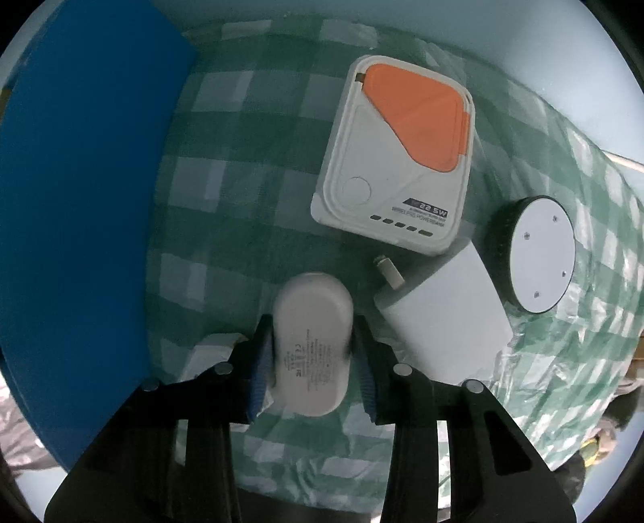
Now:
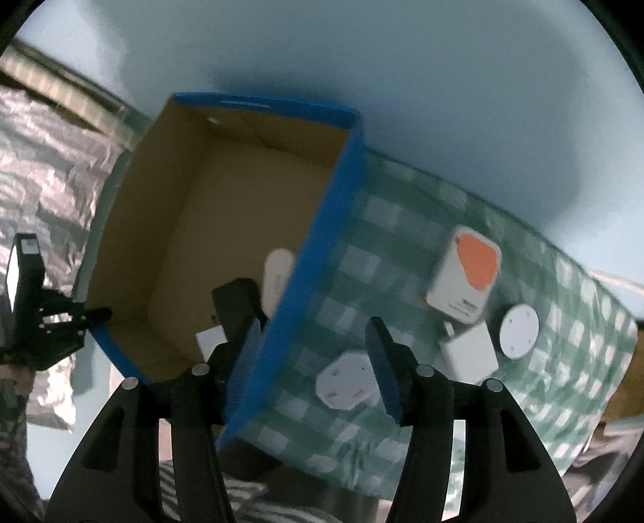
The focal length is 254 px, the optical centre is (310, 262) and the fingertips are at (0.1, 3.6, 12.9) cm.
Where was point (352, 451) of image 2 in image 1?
[290, 473]
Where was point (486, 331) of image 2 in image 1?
[478, 265]
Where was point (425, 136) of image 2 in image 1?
out of view
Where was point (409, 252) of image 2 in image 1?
[276, 133]
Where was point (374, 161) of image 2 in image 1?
[209, 34]
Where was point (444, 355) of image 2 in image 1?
[394, 326]
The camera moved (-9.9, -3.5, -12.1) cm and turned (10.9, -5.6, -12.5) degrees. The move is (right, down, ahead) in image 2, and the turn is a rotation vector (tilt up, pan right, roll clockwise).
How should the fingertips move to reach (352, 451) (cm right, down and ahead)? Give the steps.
In image 1: (290, 473)
Lens distortion: noticeable, but triangulation still works here
Corrected for the turn = (290, 473) rotated by (-10.9, 5.6, 12.5) degrees = (253, 558)
Parallax in y = 558 - 451 = 107 px
Pixels from centre = 558 - 262 = 296 px
Depth = (focal length * move down - pixels from centre * move ahead) / parallax = (254 * (-3.5) - 296 * (-12.1)) / 107 = (-889 - (-3581.6)) / 107 = 2692.6 / 107 = 25.2 cm
Right of the camera: about 5.4 cm
Down from the camera: about 24.0 cm
Offset = (right, down, depth) - fingertips = (5.4, 24.0, 25.2) - (0.1, 3.6, 12.9) = (5.3, 20.4, 12.3) cm
Between the fingers? no
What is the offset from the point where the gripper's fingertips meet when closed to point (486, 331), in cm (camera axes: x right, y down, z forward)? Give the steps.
In image 1: (478, 265)
Lens distortion: too large to triangulate
Estimated depth: about 20.6 cm
Right of the camera: about 17.9 cm
Down from the camera: about 7.0 cm
Offset = (right, down, depth) - fingertips = (17.9, 7.0, 20.6) - (0.1, 3.6, 12.9) = (17.8, 3.4, 7.7) cm
Between the fingers? no
